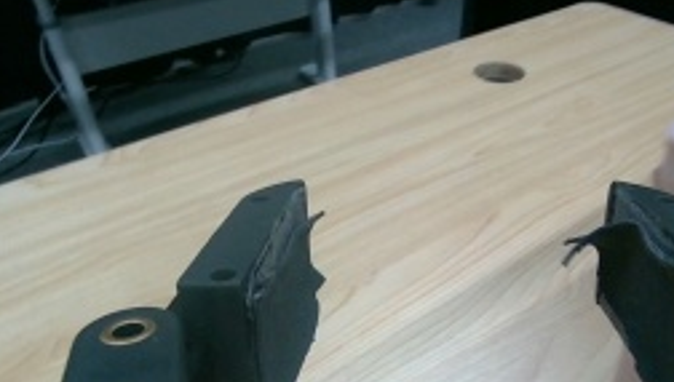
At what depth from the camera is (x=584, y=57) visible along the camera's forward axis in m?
0.57

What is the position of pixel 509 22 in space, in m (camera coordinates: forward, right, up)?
(1.614, 0.486, 0.472)

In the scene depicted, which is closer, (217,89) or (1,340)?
(1,340)

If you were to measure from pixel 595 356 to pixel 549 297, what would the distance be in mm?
45

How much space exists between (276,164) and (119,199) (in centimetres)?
11.1

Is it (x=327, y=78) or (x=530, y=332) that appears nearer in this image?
(x=530, y=332)

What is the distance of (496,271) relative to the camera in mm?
332

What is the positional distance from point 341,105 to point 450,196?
0.16 meters

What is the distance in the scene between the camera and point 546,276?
0.33m

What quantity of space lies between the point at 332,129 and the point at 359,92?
0.07 meters

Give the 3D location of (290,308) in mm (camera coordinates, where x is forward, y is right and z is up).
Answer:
(91, -7, -18)

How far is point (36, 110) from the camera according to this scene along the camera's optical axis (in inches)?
73.23

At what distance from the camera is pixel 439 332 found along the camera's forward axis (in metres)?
0.30

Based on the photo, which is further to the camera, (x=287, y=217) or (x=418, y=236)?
(x=418, y=236)

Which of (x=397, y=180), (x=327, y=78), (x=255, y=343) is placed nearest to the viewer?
(x=255, y=343)

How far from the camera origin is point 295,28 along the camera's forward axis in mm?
2372

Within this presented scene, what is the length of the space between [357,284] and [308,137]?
0.17 meters

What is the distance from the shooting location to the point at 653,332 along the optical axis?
3.24 inches

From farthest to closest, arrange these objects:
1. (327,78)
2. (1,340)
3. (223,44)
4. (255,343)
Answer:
1. (223,44)
2. (327,78)
3. (1,340)
4. (255,343)

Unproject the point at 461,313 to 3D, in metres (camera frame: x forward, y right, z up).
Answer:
(0.307, 0.068, -0.067)

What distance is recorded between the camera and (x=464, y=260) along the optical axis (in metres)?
0.34

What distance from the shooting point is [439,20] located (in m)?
2.49

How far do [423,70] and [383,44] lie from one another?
5.863 ft
